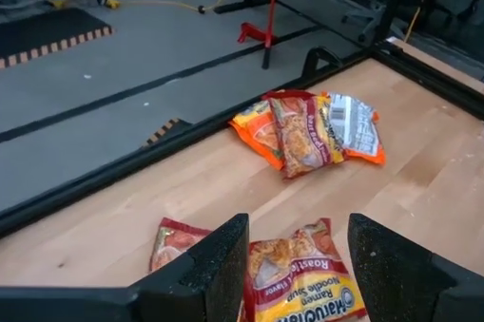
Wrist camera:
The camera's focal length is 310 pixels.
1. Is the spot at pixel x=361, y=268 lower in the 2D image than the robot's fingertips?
Yes.
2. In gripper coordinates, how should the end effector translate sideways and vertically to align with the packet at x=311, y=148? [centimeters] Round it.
The gripper should go 5 cm right and 6 cm down.
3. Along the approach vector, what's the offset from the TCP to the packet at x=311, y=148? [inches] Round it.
The packet at x=311, y=148: 13 in.
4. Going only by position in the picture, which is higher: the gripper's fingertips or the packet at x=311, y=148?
In the picture, the packet at x=311, y=148 appears higher than the gripper's fingertips.
